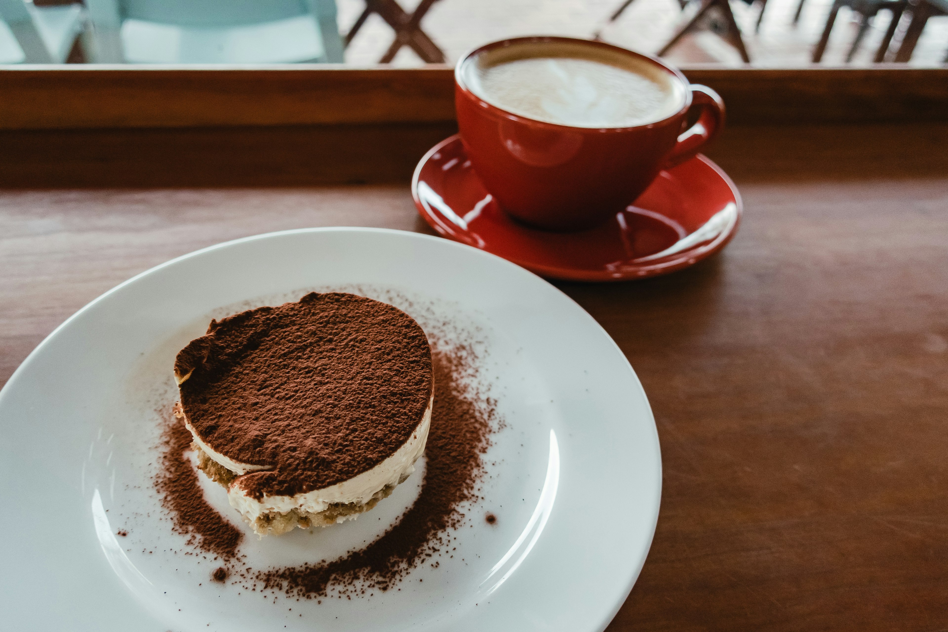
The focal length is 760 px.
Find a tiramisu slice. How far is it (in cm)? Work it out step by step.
Location: (307, 406)
Endpoints: (193, 443), (430, 370)
Size in pixels = √((430 - 193)² + (443 - 370)²) = 248 px
Real size ≈ 8.7 cm
Distance from the camera = focal length × real size / size in pixels = 760 × 8.7 / 248 = 26.7 cm
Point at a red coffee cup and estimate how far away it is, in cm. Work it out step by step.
Location: (577, 154)
Endpoints: (467, 154), (721, 128)
Size in pixels = √((721 - 467)² + (154 - 128)²) = 255 px
Real size ≈ 11.1 cm
Distance from the camera = focal length × real size / size in pixels = 760 × 11.1 / 255 = 33.1 cm
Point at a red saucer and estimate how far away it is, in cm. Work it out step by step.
Location: (593, 252)
Endpoints: (420, 209), (736, 229)
Size in pixels = √((736 - 420)² + (229 - 209)²) = 317 px
Real size ≈ 15.2 cm
Distance from the camera = focal length × real size / size in pixels = 760 × 15.2 / 317 = 36.4 cm
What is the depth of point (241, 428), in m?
0.26
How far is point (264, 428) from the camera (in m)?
0.26
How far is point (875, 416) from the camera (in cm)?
29.7
